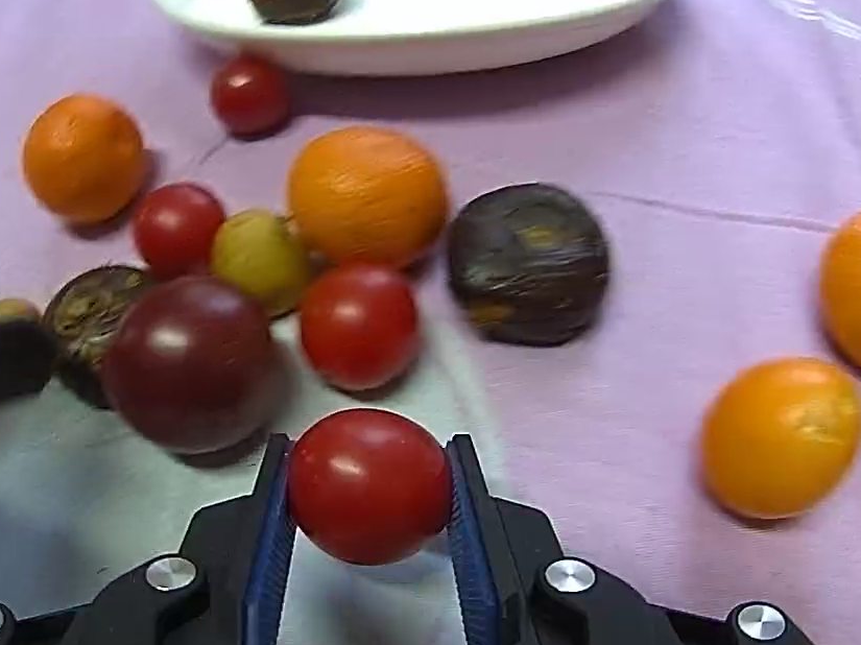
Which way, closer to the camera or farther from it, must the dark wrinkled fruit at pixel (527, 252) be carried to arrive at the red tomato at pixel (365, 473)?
Closer
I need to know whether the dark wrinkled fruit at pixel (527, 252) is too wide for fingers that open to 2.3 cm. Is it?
Yes
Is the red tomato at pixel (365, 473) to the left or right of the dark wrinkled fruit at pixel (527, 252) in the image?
Left
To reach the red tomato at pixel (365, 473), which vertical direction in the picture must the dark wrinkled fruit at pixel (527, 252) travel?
Down
